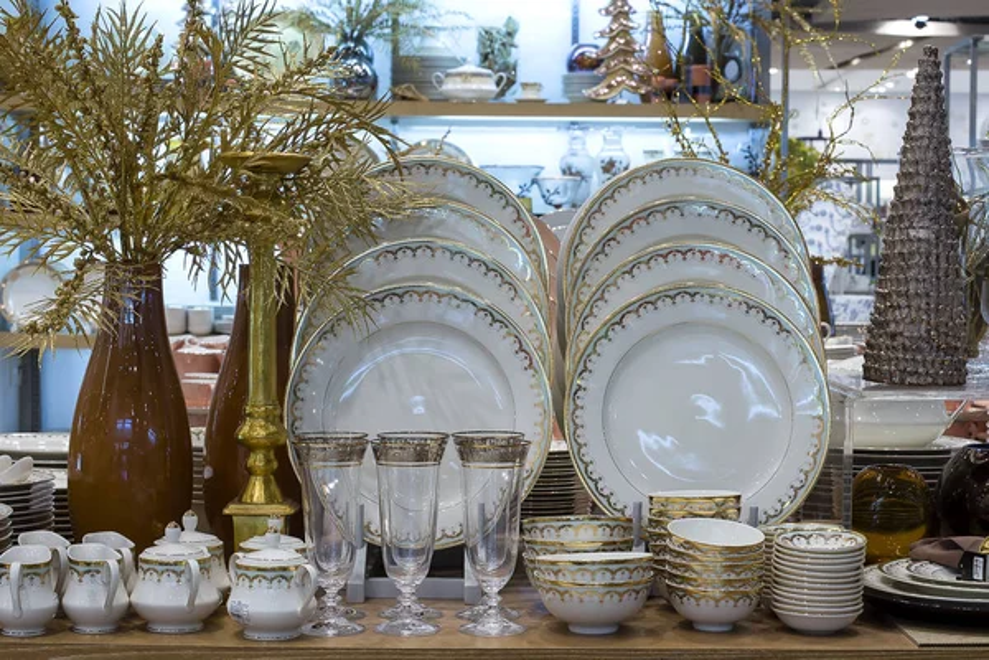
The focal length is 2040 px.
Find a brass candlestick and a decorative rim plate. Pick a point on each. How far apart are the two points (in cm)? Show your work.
Brass candlestick: pixel (261, 365), depth ~ 211.8 cm
Decorative rim plate: pixel (424, 385), depth ~ 222.2 cm
Gap in the image plane ~ 16.8 cm
Depth gap = 222.2 - 211.8 = 10.4 cm
Straight-line distance = sqrt(gap in the image plane**2 + depth gap**2) = sqrt(16.8**2 + 10.4**2) = 19.8 cm
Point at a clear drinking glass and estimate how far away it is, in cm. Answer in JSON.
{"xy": [407, 520], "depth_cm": 197.6}
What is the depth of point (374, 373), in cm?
222.3
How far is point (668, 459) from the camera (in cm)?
222.9
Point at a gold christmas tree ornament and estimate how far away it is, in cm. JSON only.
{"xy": [920, 254], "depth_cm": 224.1}
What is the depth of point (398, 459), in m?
1.966
